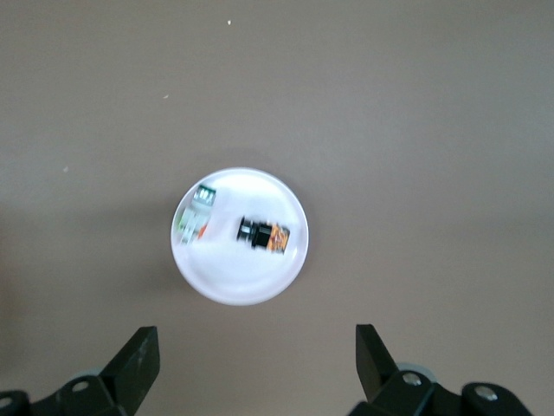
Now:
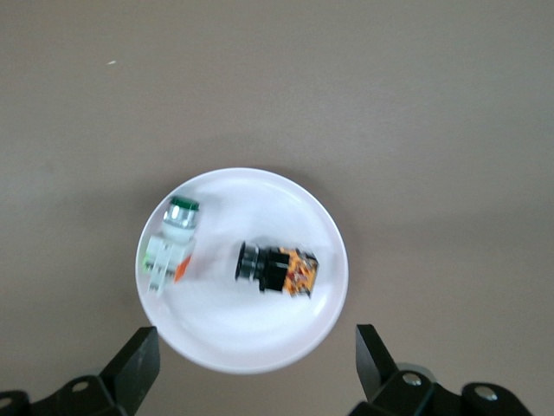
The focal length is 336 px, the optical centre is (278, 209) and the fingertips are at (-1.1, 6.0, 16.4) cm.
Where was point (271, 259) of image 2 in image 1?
[260, 228]
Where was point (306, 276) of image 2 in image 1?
[282, 239]
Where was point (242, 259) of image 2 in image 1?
[242, 228]
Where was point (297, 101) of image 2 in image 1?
[282, 130]
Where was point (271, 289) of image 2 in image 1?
[259, 245]
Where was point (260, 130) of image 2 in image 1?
[258, 146]
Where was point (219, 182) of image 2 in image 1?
[229, 177]
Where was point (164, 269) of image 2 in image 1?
[192, 230]
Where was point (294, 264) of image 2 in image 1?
[275, 232]
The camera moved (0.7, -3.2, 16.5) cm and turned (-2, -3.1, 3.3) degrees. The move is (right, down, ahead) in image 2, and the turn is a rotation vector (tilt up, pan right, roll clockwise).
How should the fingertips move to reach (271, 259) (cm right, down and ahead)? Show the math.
Same point in image 1: (260, 228)
Lens distortion: small
Without the rotation = (260, 228) rotated by (2, 3.1, -3.3) degrees = (279, 217)
Parallax in y = 217 - 259 = -42 px
Pixels from centre = 217 - 209 = 8 px
Depth = (focal length * move down - pixels from centre * move ahead) / parallax = (336 * (-3.2) - 8 * 16.5) / (-42) = (-1075.2 - 132) / (-42) = -1207.2 / (-42) = 28.7 cm
Right of the camera = (x - centre x) * depth / focal length = (271 - 278) * 28.7 / 336 = -0.6 cm
Down from the camera = (y - centre y) * depth / focal length = (259 - 209) * 28.7 / 336 = 4.3 cm
Offset = (right, down, depth) - fingertips = (-0.6, 4.3, 28.7) - (-1.1, 6.0, 16.4) = (0.5, -1.7, 12.3) cm
Between the fingers? no
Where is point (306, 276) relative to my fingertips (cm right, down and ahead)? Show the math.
Same point in image 1: (282, 239)
Lens distortion: small
Without the rotation = (282, 239) rotated by (2, 3.1, -3.3) degrees = (302, 226)
Parallax in y = 226 - 276 = -50 px
Pixels from centre = 226 - 209 = 17 px
Depth = (focal length * move down - pixels from centre * move ahead) / parallax = (336 * (-3.2) - 17 * 16.5) / (-50) = (-1075.2 - 280.5) / (-50) = -1355.7 / (-50) = 27.1 cm
Right of the camera = (x - centre x) * depth / focal length = (306 - 278) * 27.1 / 336 = 2.3 cm
Down from the camera = (y - centre y) * depth / focal length = (276 - 209) * 27.1 / 336 = 5.4 cm
Offset = (right, down, depth) - fingertips = (2.3, 5.4, 27.1) - (-1.1, 6.0, 16.4) = (3.4, -0.6, 10.7) cm
Between the fingers? no
